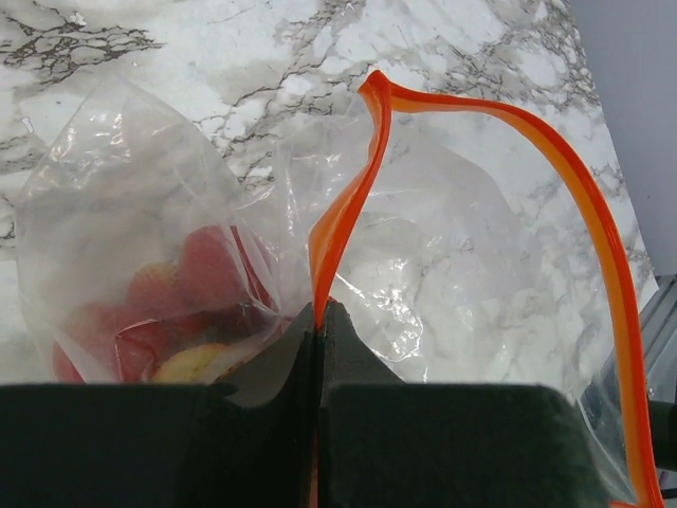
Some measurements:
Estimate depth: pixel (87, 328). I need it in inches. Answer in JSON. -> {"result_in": 7.1}
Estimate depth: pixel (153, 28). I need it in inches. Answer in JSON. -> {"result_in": 8.5}
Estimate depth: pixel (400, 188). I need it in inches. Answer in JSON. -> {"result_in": 12.2}
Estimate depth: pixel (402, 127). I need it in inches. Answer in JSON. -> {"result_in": 12.4}
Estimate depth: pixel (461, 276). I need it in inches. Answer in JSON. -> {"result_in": 13.3}
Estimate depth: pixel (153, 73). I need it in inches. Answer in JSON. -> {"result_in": 8.4}
